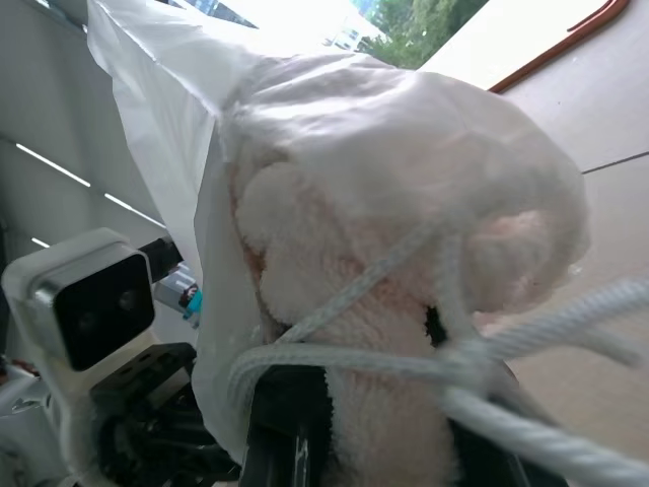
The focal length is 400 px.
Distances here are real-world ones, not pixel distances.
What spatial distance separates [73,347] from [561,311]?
6.25 inches

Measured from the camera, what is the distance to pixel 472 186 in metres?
0.071

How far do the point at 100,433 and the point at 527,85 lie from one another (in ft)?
1.600

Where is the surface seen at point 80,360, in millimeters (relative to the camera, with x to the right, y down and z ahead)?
(-92, 45, 152)

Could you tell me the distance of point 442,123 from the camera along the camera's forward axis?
0.075 metres

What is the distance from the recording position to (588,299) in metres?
0.071

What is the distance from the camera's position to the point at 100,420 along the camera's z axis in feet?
0.509

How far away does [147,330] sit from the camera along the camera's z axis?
0.180 m

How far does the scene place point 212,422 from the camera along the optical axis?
0.085m

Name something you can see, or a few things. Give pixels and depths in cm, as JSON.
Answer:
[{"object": "towel", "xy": [334, 334], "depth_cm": 6.4}]

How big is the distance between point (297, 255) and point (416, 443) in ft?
0.118

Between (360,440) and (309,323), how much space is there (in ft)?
0.063

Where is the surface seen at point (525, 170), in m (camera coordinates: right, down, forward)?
(0.039, -0.014, 0.075)

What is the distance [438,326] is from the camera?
69 millimetres

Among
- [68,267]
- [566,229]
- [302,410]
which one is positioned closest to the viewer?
[302,410]

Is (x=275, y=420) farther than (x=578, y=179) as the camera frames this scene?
No

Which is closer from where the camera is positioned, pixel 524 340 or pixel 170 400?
pixel 524 340

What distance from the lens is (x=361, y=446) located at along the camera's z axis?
0.197 feet
